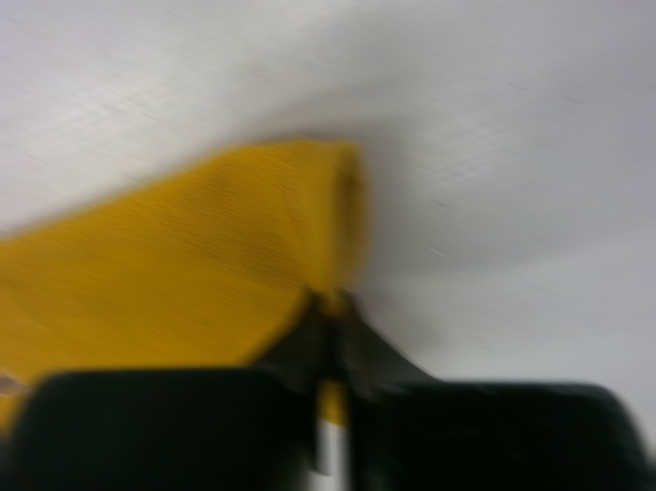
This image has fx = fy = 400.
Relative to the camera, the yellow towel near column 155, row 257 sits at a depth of 6.0 inches.
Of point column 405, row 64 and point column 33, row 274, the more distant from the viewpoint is point column 33, row 274.
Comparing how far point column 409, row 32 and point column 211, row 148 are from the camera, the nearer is point column 409, row 32.
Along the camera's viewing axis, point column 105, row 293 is 6.5 inches out.
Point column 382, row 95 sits 5.0 inches from the camera.
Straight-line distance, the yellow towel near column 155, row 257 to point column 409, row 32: 4.7 inches.
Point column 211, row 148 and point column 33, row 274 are 3.7 inches apart.
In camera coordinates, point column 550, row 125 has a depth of 5.1 inches.
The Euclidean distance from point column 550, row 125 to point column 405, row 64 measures 2.0 inches.
